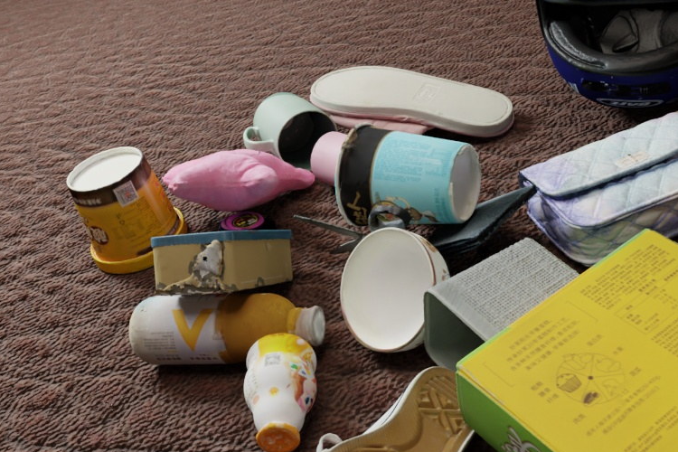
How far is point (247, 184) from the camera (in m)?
0.945
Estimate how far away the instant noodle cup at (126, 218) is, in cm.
98.9
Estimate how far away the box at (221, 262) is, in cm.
83.1
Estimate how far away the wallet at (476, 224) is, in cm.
83.6
